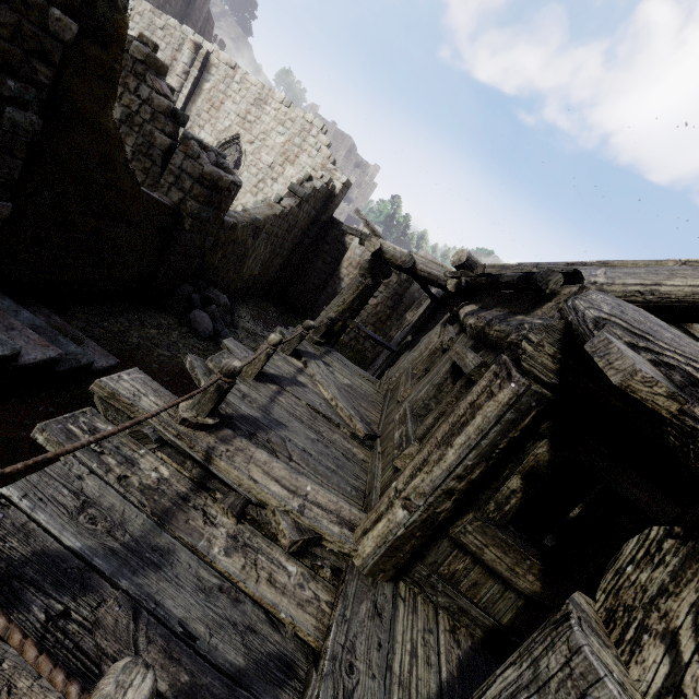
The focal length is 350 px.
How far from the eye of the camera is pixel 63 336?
6531 millimetres

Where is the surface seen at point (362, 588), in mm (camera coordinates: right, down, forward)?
(107, 2030, 2973)

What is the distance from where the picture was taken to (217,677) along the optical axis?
6.63 feet

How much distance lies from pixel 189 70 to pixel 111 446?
22536 millimetres

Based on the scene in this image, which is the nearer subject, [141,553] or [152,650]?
[152,650]

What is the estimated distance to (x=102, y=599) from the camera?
2.03 metres

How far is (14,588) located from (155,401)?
183 cm

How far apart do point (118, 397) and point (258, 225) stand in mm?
12058

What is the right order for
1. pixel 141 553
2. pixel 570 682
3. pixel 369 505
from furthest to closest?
pixel 369 505
pixel 141 553
pixel 570 682

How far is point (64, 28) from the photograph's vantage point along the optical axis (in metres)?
4.88

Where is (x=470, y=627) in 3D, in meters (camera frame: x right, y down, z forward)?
(1.15, 2.65, 3.33)

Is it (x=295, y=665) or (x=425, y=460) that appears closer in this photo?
(x=295, y=665)

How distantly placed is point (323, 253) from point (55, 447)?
18.6 meters

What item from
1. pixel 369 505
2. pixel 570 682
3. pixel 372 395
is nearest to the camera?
pixel 570 682

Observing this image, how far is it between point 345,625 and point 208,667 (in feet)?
3.31

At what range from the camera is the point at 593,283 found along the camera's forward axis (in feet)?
9.95

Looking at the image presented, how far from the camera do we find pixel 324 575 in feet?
10.0

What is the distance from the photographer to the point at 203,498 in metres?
3.05

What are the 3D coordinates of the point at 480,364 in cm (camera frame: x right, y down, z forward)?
(132, 15, 354)

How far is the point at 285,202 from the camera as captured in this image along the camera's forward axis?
50.6 ft

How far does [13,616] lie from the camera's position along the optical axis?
174 centimetres

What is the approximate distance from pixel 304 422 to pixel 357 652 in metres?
2.66
